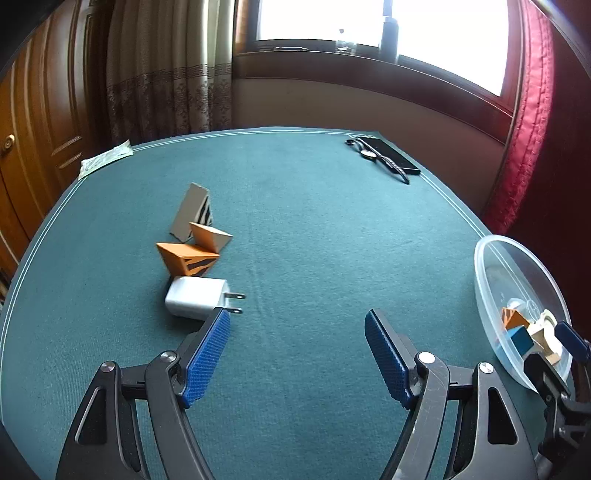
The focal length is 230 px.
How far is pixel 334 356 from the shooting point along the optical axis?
0.15 metres

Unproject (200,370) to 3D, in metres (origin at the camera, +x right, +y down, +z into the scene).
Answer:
(-0.036, 0.045, 0.071)

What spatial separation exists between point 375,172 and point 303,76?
52.9cm

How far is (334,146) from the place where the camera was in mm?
426

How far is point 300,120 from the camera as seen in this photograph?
718 millimetres

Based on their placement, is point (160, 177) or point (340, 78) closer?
point (160, 177)

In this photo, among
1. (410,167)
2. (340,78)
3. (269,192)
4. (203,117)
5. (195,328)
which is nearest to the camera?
(195,328)

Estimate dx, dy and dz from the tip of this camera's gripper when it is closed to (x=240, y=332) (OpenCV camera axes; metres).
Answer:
(-0.039, 0.026, 0.024)

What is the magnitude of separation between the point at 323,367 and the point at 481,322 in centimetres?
17.4

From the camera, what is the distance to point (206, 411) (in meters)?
0.11

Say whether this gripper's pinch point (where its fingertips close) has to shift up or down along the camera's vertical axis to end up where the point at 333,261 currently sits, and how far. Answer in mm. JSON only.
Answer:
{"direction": "up", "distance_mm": 23}

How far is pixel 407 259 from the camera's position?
0.719ft

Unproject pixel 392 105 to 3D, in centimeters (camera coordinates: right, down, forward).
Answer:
(30.8, -45.5, 56.6)

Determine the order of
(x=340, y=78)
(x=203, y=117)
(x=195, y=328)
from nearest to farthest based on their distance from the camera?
1. (x=195, y=328)
2. (x=340, y=78)
3. (x=203, y=117)

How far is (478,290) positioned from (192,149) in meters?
0.49

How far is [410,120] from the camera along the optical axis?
0.57 meters

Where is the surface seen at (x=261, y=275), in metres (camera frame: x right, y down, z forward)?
(-0.029, 0.022, 0.192)

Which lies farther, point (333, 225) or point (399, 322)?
point (333, 225)

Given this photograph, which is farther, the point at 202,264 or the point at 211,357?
the point at 202,264

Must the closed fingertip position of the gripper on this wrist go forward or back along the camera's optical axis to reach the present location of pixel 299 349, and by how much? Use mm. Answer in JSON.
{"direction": "forward", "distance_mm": 19}

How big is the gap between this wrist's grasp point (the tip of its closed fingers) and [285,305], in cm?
4.5

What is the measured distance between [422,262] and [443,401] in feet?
0.65

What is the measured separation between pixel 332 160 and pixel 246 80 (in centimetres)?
62.3

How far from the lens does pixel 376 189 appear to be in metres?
0.32

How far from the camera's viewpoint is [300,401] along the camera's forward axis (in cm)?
12.3

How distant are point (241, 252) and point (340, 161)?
0.26m

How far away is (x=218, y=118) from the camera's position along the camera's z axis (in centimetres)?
75.4
